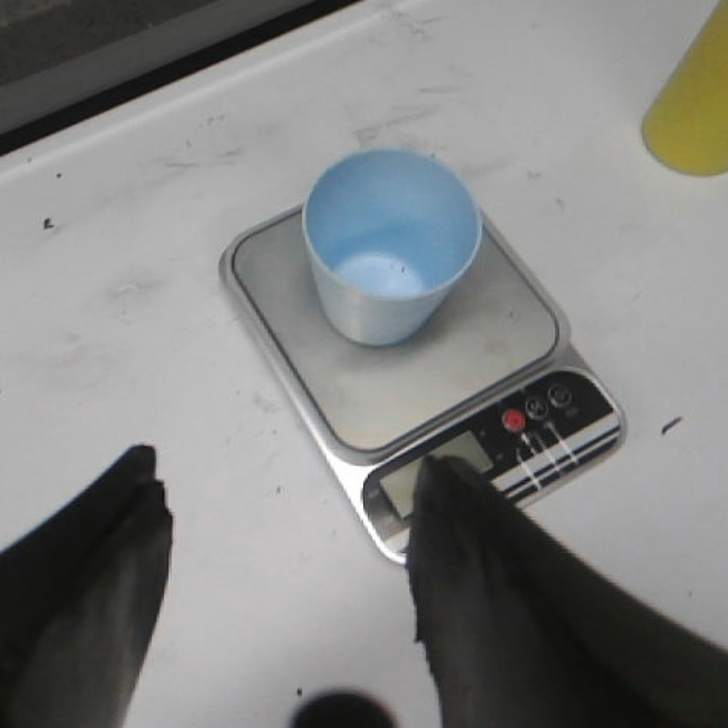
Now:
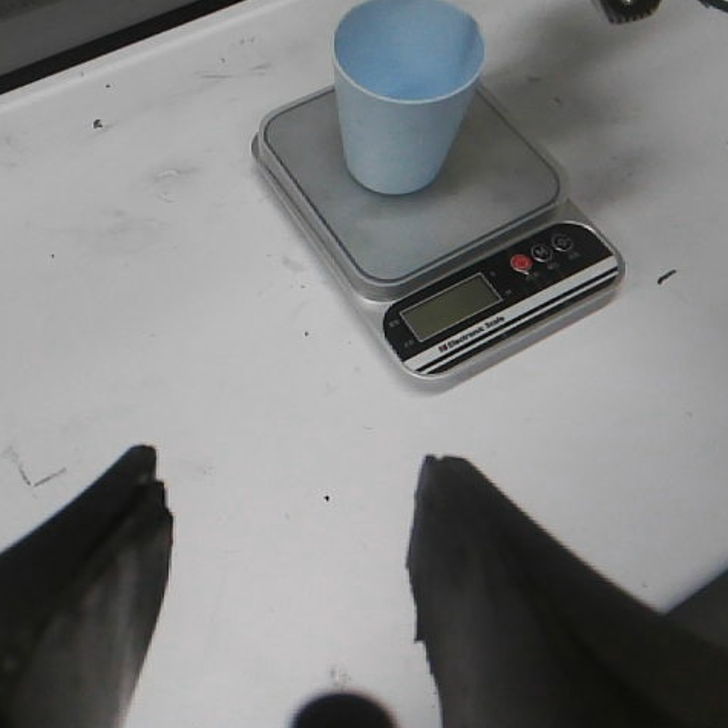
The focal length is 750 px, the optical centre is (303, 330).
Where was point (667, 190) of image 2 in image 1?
[674, 317]
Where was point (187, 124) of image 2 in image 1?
[149, 225]
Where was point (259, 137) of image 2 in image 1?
[227, 261]
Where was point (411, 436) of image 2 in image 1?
[391, 617]
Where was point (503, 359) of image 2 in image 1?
hidden
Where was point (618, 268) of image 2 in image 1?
[619, 428]
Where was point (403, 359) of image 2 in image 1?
[384, 538]
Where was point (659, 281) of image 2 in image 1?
[663, 430]
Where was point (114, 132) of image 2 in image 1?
[66, 234]
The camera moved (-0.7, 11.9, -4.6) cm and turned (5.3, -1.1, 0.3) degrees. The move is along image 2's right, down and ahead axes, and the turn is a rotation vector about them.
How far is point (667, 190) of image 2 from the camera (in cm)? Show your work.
In image 1: (674, 317)
Lens distortion: small
Corrected for the turn = (674, 317) rotated by (-5.3, 1.1, -0.3) degrees = (693, 385)
Shift in y = 385 - 190 = 195 px
Pixels from centre = 385 - 330 = 55 px
Depth = (focal length * move down - pixels from centre * move ahead) / shift = (750 * 11.9 - 55 * (-4.6)) / 195 = (8925 - (-253)) / 195 = 9178 / 195 = 47.1 cm
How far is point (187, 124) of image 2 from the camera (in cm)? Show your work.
In image 1: (149, 225)
Lens distortion: small
Corrected for the turn = (149, 225) rotated by (-5.3, 1.1, -0.3) degrees = (165, 296)
Shift in y = 296 - 124 = 172 px
Pixels from centre = 296 - 330 = -34 px
Depth = (focal length * move down - pixels from centre * move ahead) / shift = (750 * 11.9 - (-34) * (-4.6)) / 172 = (8925 - 156.4) / 172 = 8768.6 / 172 = 51.0 cm
